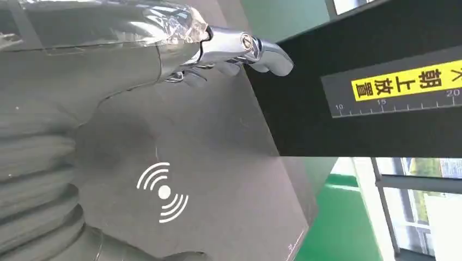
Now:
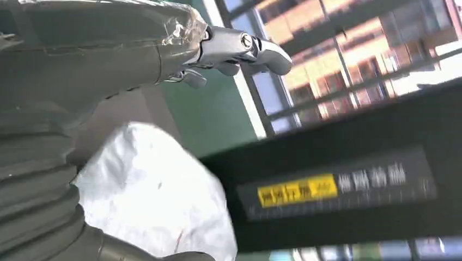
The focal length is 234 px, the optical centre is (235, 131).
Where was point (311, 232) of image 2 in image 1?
[423, 136]
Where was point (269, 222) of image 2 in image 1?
[362, 122]
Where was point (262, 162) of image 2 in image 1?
[366, 39]
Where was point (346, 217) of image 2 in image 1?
out of view
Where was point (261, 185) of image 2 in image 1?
[357, 76]
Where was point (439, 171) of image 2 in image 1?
out of view
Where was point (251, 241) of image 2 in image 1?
[333, 143]
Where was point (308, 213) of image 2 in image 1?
[425, 112]
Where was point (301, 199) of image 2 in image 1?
[419, 92]
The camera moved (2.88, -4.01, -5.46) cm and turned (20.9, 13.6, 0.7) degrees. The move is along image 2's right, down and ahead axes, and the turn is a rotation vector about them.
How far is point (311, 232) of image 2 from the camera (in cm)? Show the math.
Same point in image 1: (423, 136)
Lens distortion: small
With the camera's turn undone = (423, 136) rotated by (-20.9, -13.6, -0.7) degrees = (355, 217)
Disparity in x = 355 - 311 = 44 px
Pixels from centre = 355 - 235 = 120 px
Depth = (focal length * move right - pixels from centre * move ahead) / disparity = (234 * 2.88 - 120 * (-5.46)) / 44 = (673.92 - (-655.2)) / 44 = 1329.12 / 44 = 30.2 cm
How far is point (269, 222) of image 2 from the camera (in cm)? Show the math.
Same point in image 1: (362, 122)
Lens distortion: small
With the camera's turn undone = (362, 122) rotated by (-20.9, -13.6, -0.7) degrees = (302, 206)
Disparity in x = 302 - 269 = 33 px
Pixels from centre = 302 - 235 = 67 px
Depth = (focal length * move right - pixels from centre * move ahead) / disparity = (234 * 2.88 - 67 * (-5.46)) / 33 = (673.92 - (-365.82)) / 33 = 1039.74 / 33 = 31.5 cm
